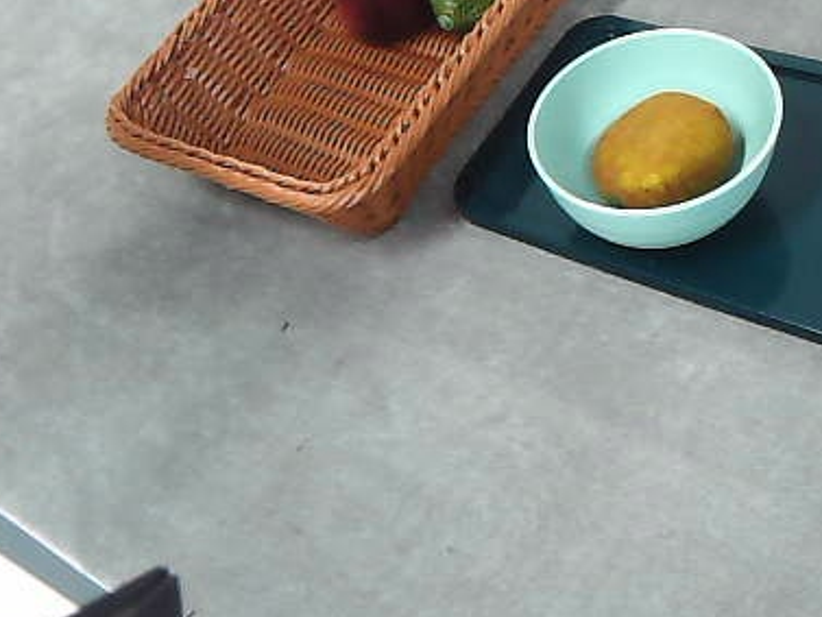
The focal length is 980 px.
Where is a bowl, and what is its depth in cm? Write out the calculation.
Location: (714, 68)
Edges: (528, 138), (775, 138)
Span in the image = 775 - 528 = 247 px
Actual span: about 11.5 cm
Distance from the camera = focal length * actual span / span in the image = 980 * 11.5 / 247 = 45.6 cm
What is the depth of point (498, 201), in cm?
53.1
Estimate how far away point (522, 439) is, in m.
0.453
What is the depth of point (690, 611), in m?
0.394
